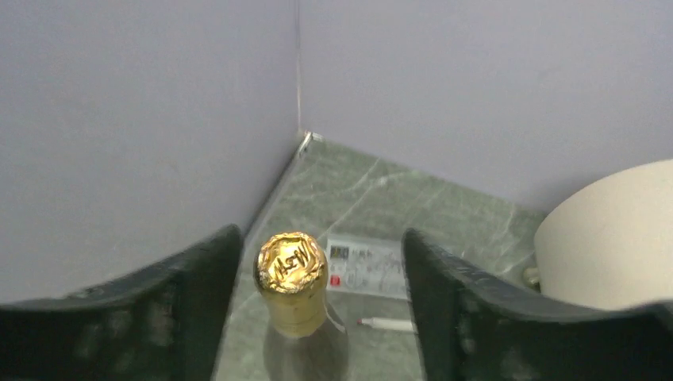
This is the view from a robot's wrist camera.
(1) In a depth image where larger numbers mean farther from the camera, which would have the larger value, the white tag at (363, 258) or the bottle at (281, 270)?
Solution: The white tag.
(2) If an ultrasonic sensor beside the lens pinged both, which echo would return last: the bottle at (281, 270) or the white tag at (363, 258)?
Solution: The white tag.
